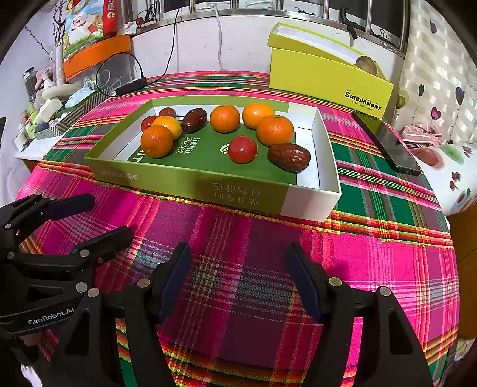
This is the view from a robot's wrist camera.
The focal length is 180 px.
(1) Which is closest to the camera between the yellow box and the brown date @ <292, 157>?
Solution: The brown date.
